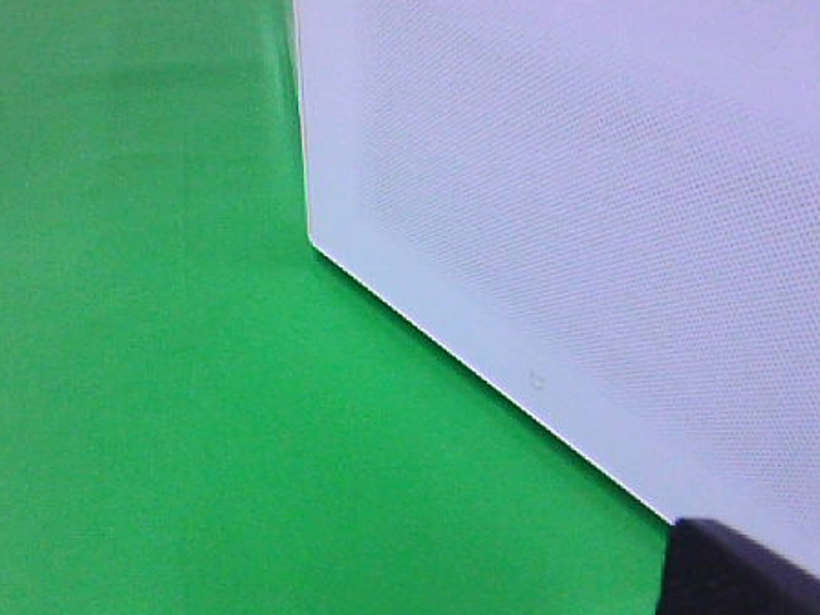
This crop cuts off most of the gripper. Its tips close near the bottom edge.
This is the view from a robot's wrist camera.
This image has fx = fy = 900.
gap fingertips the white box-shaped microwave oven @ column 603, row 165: 27 centimetres
